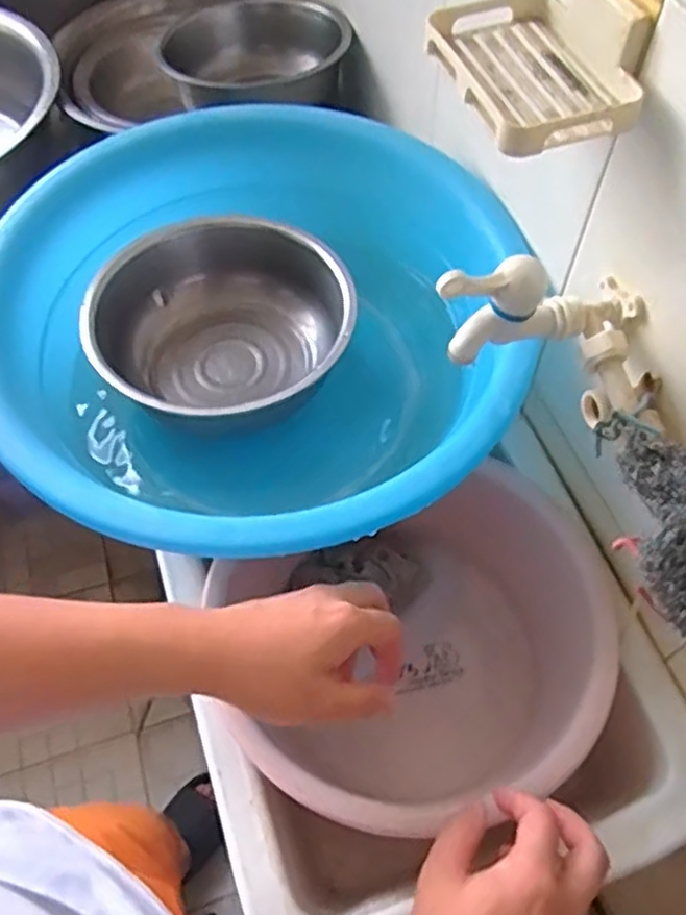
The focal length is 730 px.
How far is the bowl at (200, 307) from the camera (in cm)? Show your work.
Edge pixels: (78, 319), (356, 319)
True size ≈ 23.9 cm
Size in the image = 356 − 78 = 278 px
Depth = focal length × true size / size in the image = 730 × 23.9 / 278 = 62.8 cm
